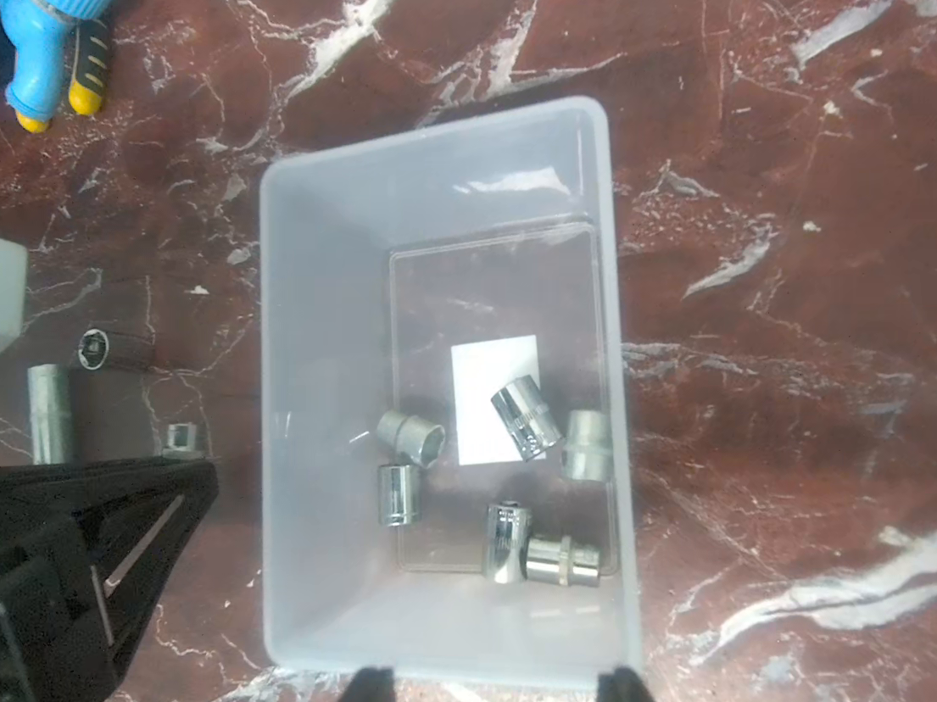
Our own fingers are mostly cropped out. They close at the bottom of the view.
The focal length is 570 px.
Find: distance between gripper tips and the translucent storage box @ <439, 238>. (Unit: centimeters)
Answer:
around 17.7 centimeters
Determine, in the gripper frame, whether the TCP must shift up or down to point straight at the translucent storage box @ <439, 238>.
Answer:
up
